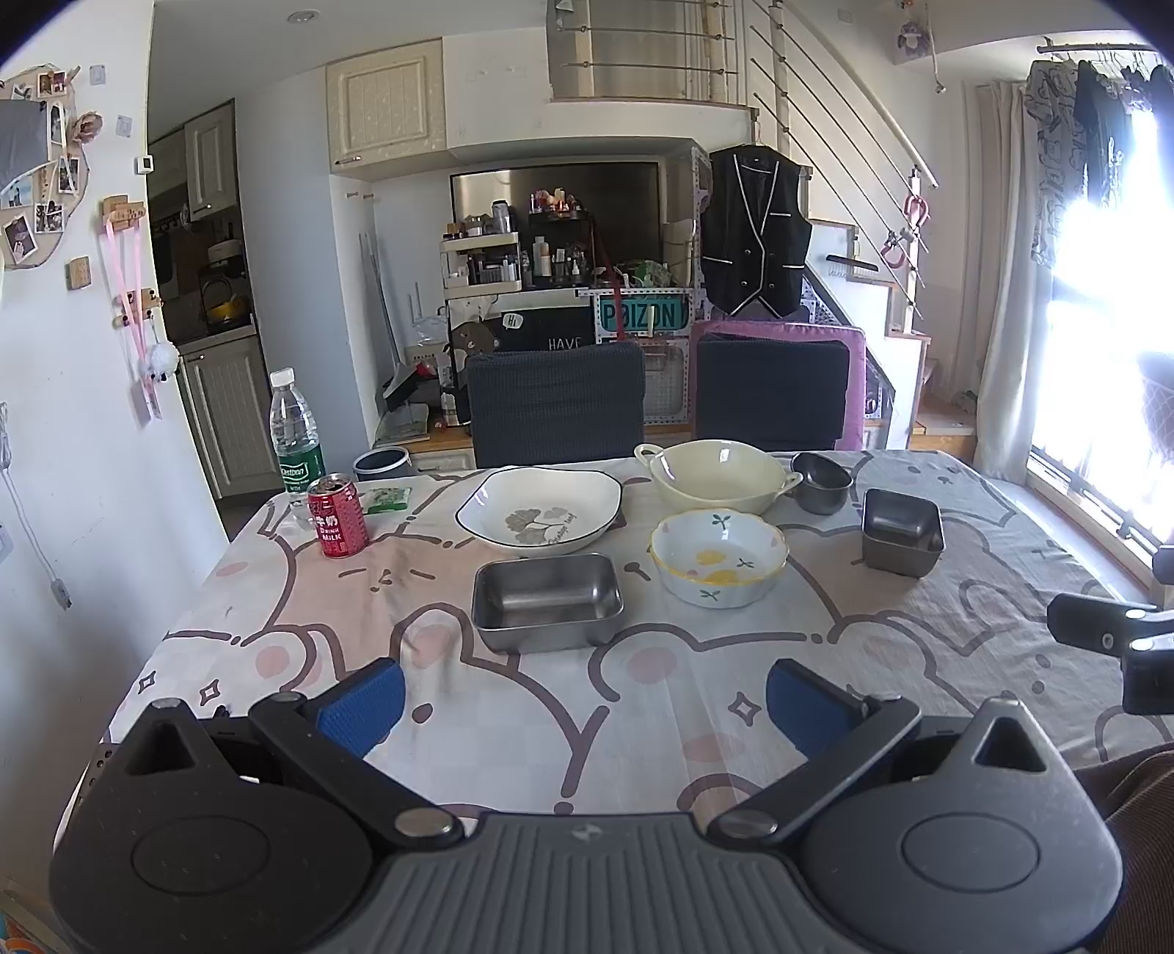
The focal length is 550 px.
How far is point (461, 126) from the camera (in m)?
1.611
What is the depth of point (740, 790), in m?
0.362
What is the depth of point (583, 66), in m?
1.538
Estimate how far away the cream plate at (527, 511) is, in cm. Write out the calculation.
Real size ~ 20.9 cm
Edges: (458, 511), (618, 511)
Apparent size = 618 - 458 = 160 px
Distance from the camera = focal length * real size / apparent size = 550 * 20.9 / 160 = 71.8 cm
